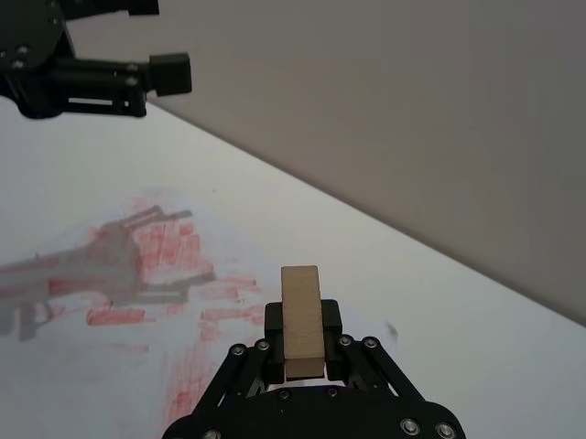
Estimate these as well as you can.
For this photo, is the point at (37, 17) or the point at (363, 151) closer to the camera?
the point at (37, 17)

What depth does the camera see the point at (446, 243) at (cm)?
~38.2 centimeters

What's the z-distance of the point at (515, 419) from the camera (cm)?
~25.9 centimeters

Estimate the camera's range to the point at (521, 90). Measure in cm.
~27.4 centimeters

